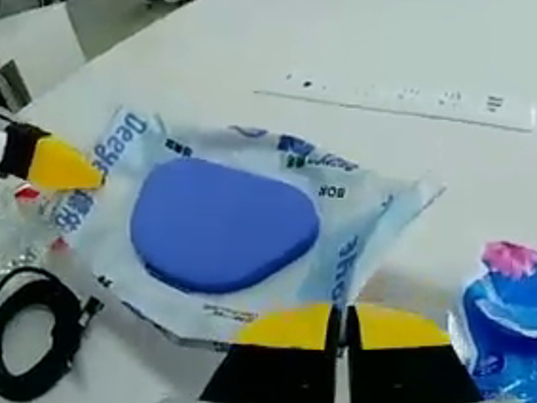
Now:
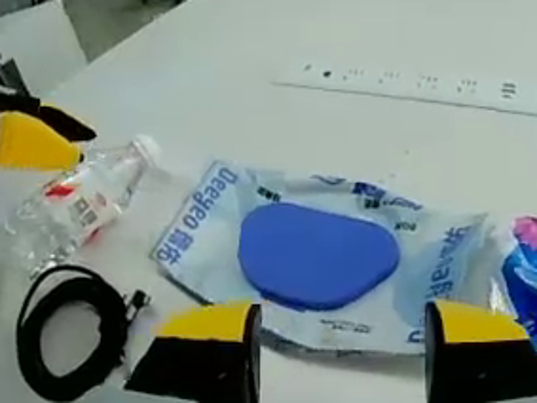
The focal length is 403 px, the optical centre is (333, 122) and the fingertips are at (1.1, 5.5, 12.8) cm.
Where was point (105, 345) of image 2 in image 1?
[57, 348]
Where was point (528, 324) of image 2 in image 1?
[489, 361]
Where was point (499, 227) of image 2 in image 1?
[464, 249]
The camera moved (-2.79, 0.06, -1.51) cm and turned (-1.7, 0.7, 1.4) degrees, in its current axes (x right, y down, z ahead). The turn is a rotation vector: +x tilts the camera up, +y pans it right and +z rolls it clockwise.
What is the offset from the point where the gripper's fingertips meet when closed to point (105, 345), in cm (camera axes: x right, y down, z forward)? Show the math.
Same point in image 1: (57, 348)
Lens distortion: too large to triangulate
Estimated depth ~ 19.9 cm
Right of the camera ~ -14.7 cm
Down from the camera ~ 14.3 cm
From the fingertips = (right, down, depth) - fingertips = (-14.7, 14.3, 19.9) - (1.1, 5.5, 12.8) = (-15.8, 8.8, 7.1) cm
Would closing now pinch that exact spot? no
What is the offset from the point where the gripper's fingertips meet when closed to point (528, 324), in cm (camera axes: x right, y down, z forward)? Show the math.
Same point in image 1: (489, 361)
Lens distortion: too large to triangulate
Estimated depth ~ 17.6 cm
Right of the camera ~ 10.4 cm
Down from the camera ~ 10.7 cm
From the fingertips = (right, down, depth) - fingertips = (10.4, 10.7, 17.6) - (1.1, 5.5, 12.8) = (9.3, 5.2, 4.8) cm
Would closing now pinch that exact spot? no
